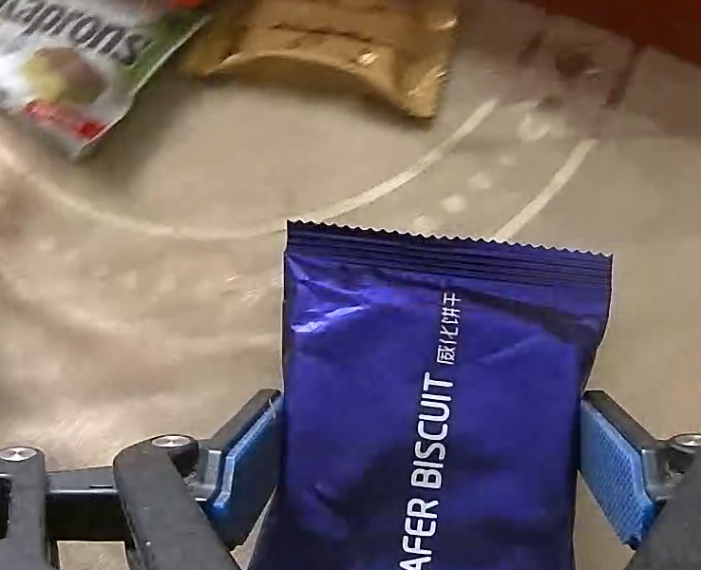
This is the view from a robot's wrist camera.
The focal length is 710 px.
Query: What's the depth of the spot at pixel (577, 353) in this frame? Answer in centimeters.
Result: 13.2 cm.
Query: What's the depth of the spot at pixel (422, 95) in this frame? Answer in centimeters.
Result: 19.2 cm.
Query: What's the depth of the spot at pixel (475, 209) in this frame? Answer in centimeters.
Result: 18.5 cm.
